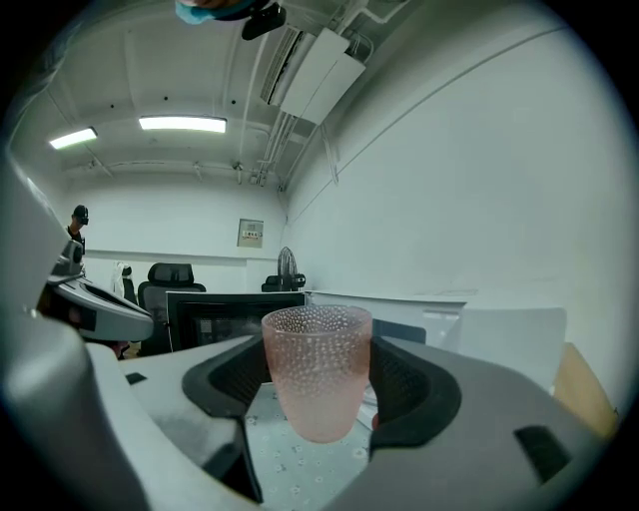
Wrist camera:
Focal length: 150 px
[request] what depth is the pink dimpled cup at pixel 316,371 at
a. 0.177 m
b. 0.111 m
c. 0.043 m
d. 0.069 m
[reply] d.
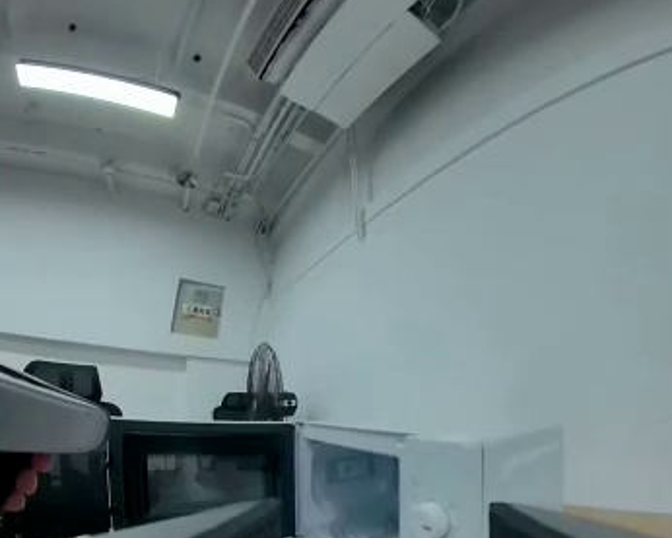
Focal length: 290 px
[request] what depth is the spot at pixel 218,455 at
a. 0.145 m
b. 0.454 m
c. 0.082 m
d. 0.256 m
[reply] b.
